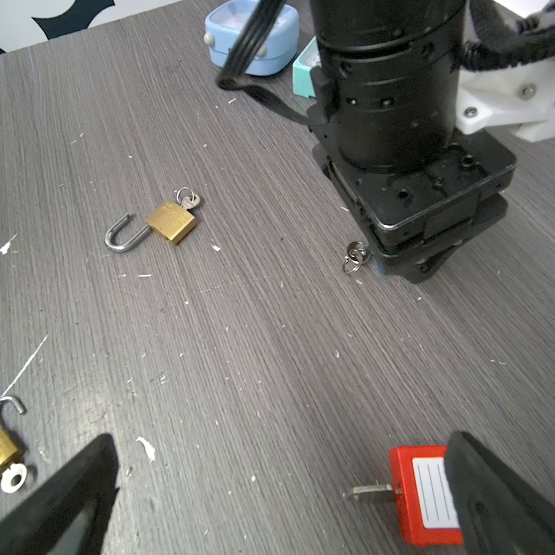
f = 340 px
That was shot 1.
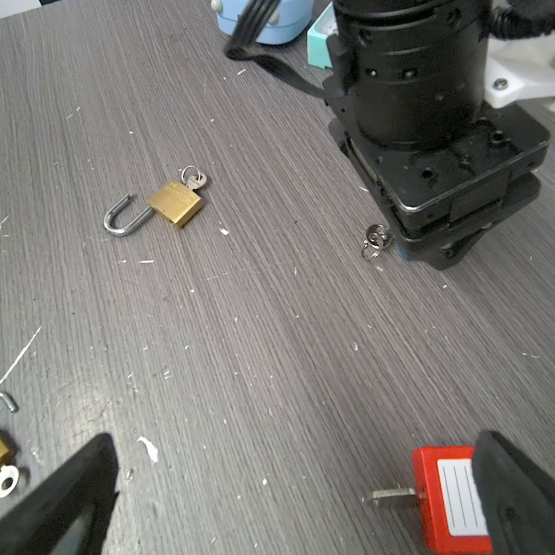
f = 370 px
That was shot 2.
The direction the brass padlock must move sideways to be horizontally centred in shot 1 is right.
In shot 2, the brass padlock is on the left.
